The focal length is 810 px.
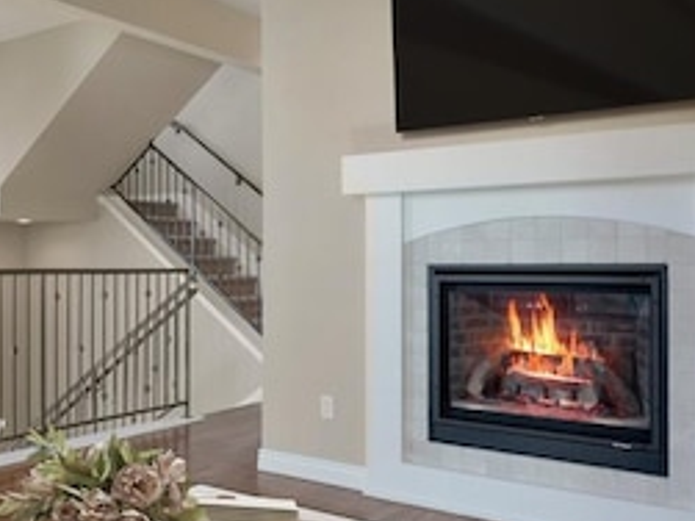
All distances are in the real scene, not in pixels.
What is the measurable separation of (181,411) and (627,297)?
4.31 metres

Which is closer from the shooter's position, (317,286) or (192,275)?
(317,286)

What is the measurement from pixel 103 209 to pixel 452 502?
5.01 meters

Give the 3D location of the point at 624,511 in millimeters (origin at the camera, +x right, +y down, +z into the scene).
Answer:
(1041, 988, 3537)

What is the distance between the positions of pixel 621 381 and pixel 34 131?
488 centimetres

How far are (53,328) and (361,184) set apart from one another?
4872mm

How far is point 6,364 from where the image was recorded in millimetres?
7758

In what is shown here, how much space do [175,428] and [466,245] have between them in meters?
2.42

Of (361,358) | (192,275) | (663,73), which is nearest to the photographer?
(663,73)

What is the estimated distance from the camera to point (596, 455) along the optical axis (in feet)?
11.8

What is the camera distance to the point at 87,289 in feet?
25.5

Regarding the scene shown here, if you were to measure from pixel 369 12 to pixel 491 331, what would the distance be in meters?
1.63

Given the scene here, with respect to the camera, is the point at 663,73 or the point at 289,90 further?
the point at 289,90

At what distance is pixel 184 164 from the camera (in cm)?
853

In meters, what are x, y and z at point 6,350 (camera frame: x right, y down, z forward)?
(-3.46, 0.92, 7.76)

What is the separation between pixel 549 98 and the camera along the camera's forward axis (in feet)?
12.0

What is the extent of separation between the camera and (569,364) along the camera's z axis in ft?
12.3

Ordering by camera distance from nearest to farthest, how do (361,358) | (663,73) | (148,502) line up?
(148,502) → (663,73) → (361,358)

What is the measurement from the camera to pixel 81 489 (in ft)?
5.48

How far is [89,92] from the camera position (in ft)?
20.7

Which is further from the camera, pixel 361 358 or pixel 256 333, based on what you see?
pixel 256 333

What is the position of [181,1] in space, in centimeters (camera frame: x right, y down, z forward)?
(-121, -186, 572)

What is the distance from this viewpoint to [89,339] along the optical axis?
7654 mm
